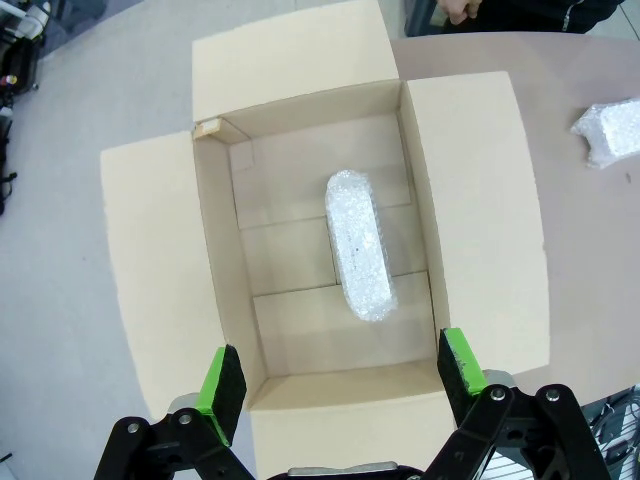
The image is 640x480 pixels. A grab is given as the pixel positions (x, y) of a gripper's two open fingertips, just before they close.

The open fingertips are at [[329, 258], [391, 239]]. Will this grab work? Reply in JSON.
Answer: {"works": true}

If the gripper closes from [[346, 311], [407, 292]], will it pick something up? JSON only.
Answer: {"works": false, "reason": "off_balance"}

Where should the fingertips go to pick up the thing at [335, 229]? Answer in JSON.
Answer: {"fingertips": [[329, 254], [391, 239]]}

